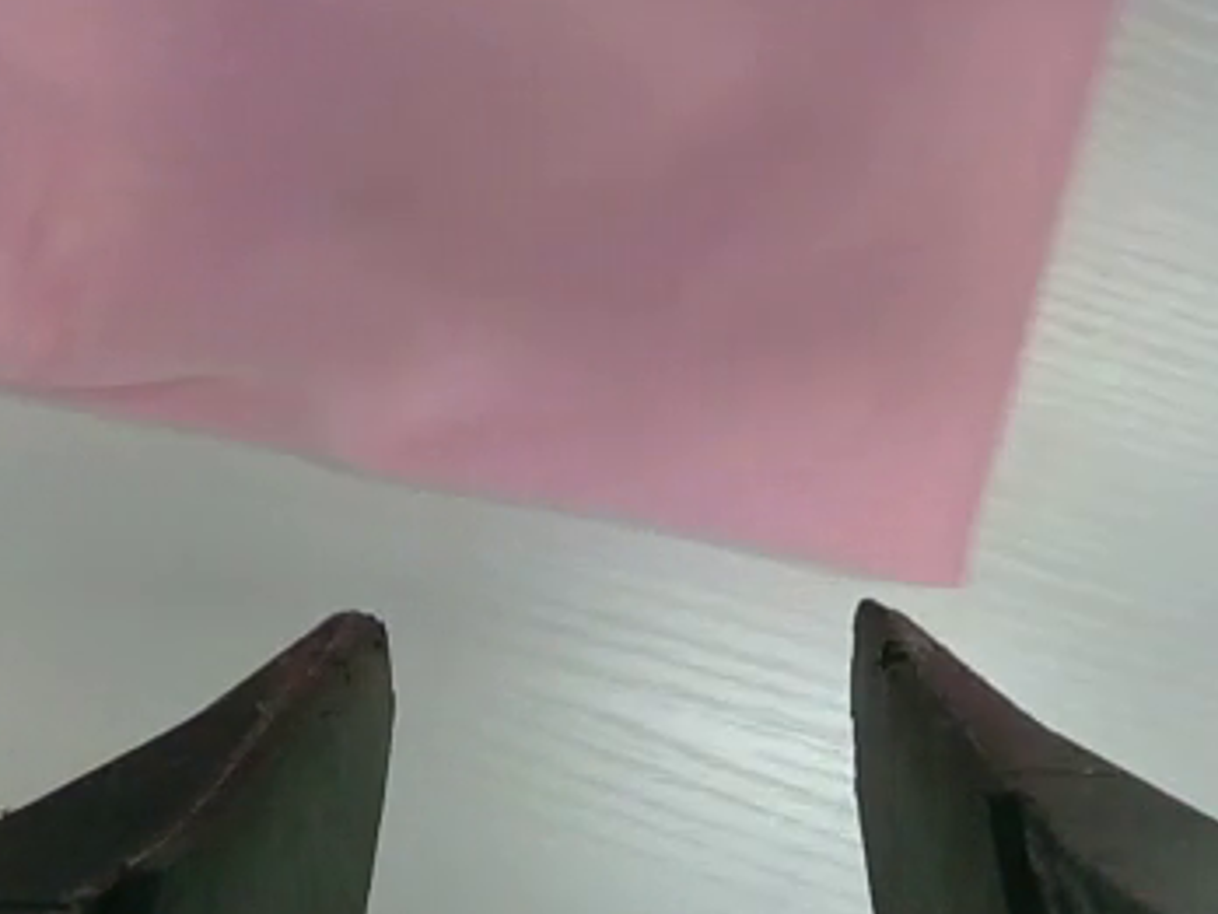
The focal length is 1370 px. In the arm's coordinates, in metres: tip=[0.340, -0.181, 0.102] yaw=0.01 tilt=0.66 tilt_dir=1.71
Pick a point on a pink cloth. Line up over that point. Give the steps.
Pink cloth: at (512, 64)
Going straight down, the gripper lands at: (668, 473)
Error right in the image ≈ -0.024 m
Error up in the image ≈ 0.067 m
Image right, in the arm's axes = (cos(yaw), sin(yaw)) = (cos(0.01), sin(0.01)) = (1.000, 0.010)
Image up, in the arm's axes = (-sin(yaw), cos(yaw)) = (-0.010, 1.000)
Move = error right * image right + error up * image up = -0.024 * (1.000, 0.010) + 0.067 * (-0.010, 1.000) = (-0.025, 0.067) m
Goal = tip + move = (0.340, -0.181) + (-0.025, 0.067) = (0.315, -0.114) m
Distance to move = sqrt((-0.025)^2 + 0.067^2) = 0.072 m
Lined up before the move (within 0.02 m)? 0.072 >= 0.02, so no
